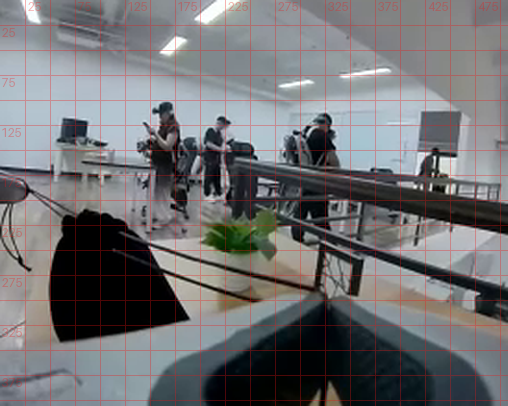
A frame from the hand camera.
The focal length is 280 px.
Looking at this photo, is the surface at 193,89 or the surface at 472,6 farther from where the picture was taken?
The surface at 193,89
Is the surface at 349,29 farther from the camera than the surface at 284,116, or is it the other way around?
The surface at 284,116
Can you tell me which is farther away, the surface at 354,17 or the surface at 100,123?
The surface at 100,123
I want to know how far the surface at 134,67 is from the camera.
535 centimetres
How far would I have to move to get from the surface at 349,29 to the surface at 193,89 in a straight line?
446 centimetres
